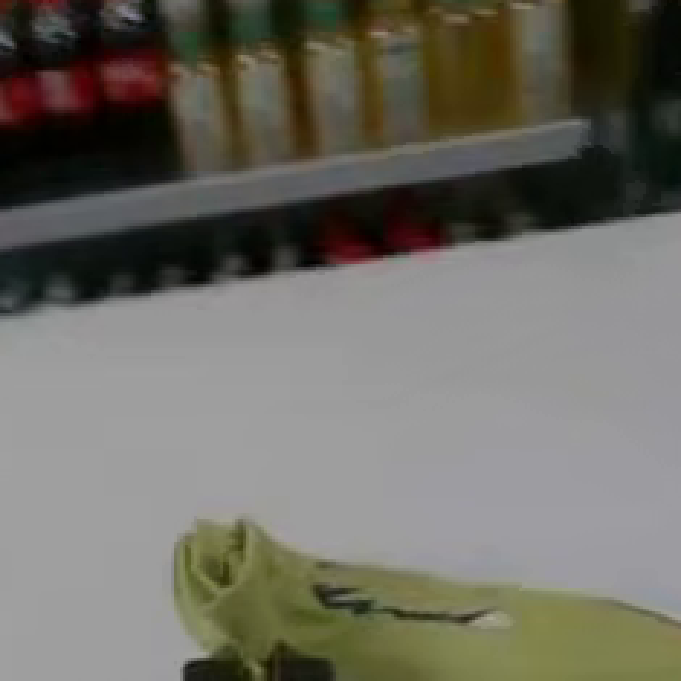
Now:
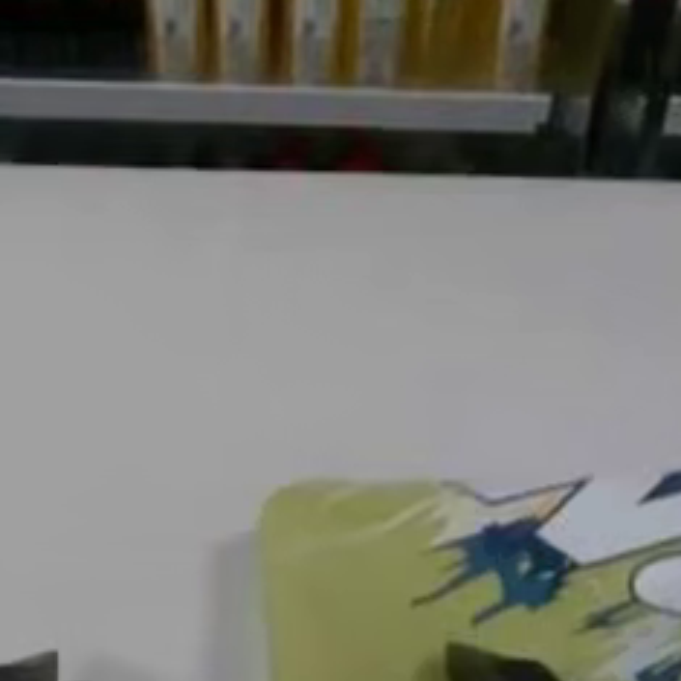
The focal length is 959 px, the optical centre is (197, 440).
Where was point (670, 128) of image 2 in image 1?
out of view
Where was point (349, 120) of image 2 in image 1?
[387, 180]
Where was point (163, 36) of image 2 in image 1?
[194, 136]
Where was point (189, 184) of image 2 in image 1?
[240, 298]
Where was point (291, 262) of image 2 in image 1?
[349, 367]
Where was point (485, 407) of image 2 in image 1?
[561, 495]
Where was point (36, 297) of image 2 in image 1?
[111, 447]
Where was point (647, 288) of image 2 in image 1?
out of view
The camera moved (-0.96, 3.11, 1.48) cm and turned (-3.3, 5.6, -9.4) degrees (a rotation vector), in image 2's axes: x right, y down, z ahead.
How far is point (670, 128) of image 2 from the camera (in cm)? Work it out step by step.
Match in image 1: out of view, so can't triangulate
Estimated depth ≈ 100.6 cm
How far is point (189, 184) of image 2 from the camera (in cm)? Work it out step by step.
Match in image 1: (240, 298)
Lens distortion: small
Without the rotation = (240, 298) rotated by (3.3, -5.6, 9.4) degrees = (174, 243)
Disparity in y = 243 − 184 = 59 px
Pixels from centre = 243 − 440 = -197 px
Depth = (focal length × move down − pixels from centre × move ahead) / disparity = (959 × 3.11 − (-197) × 1.48) / 59 = (2982.49 − (-291.56)) / 59 = 3274.05 / 59 = 55.5 cm
